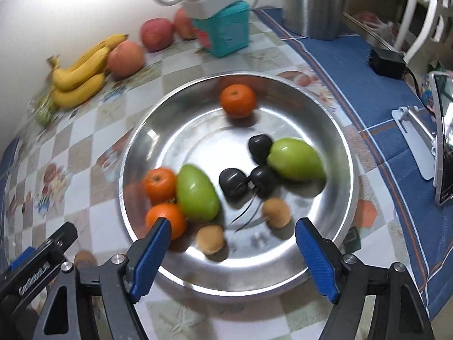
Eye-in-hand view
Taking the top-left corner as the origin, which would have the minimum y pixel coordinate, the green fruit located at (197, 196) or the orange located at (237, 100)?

The orange

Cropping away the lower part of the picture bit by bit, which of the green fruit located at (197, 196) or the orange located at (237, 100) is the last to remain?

The orange

